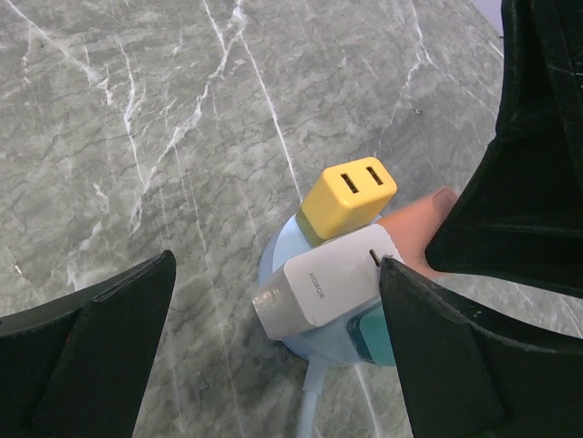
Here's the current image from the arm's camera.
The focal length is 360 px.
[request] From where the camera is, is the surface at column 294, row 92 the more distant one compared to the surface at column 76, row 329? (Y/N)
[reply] Y
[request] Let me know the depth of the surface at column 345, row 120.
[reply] 30.6 centimeters
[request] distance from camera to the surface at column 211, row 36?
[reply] 28.8 centimeters
